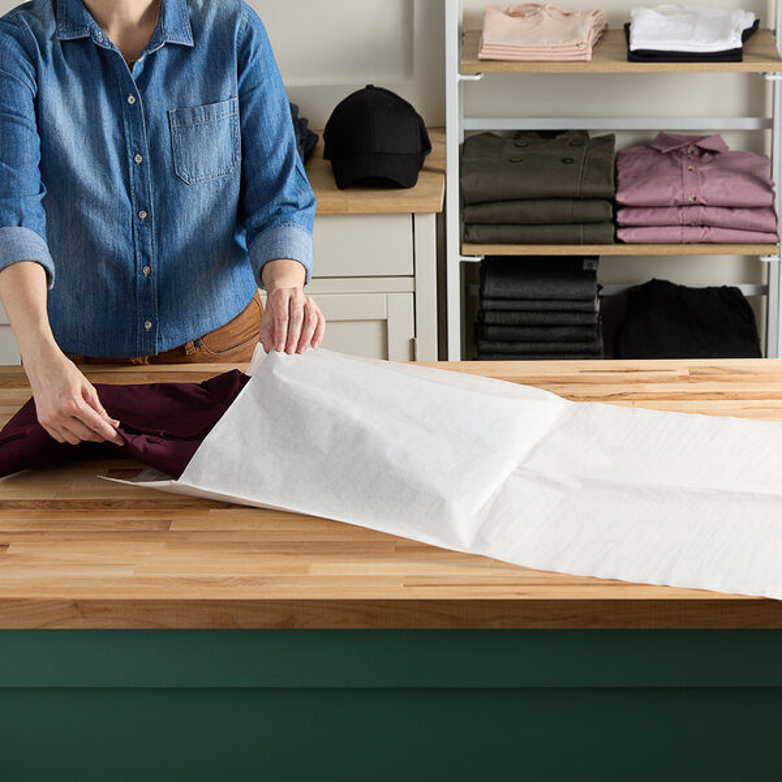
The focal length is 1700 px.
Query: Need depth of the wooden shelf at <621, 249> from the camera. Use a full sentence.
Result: Along the camera's viewing axis, the wooden shelf at <621, 249> is 3.58 m out.
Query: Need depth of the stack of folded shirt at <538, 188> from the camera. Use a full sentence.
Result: Along the camera's viewing axis, the stack of folded shirt at <538, 188> is 3.55 m out.
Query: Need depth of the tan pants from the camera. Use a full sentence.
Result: Along the camera's viewing axis, the tan pants is 2.71 m out.
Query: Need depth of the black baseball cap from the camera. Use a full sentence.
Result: Along the camera's viewing axis, the black baseball cap is 3.43 m out.
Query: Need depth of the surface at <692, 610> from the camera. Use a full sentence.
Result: Along the camera's viewing axis, the surface at <692, 610> is 2.04 m out.
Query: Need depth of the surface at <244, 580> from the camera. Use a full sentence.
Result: Along the camera's viewing axis, the surface at <244, 580> is 2.08 m out.
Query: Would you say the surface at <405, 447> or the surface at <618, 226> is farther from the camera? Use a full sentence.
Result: Ranking the surface at <405, 447> and the surface at <618, 226> by depth, the farther comes out as the surface at <618, 226>.
